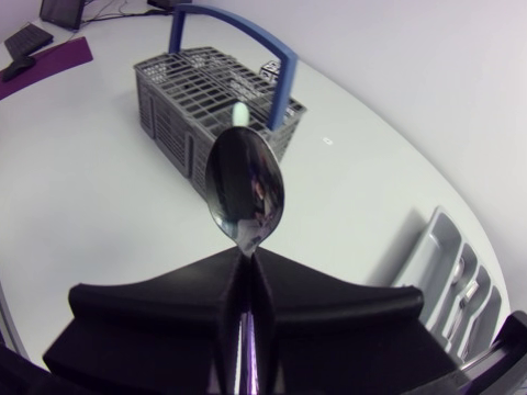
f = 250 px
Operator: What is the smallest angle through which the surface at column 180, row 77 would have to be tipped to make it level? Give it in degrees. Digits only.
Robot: 2
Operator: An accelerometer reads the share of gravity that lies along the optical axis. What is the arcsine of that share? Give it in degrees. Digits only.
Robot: 53
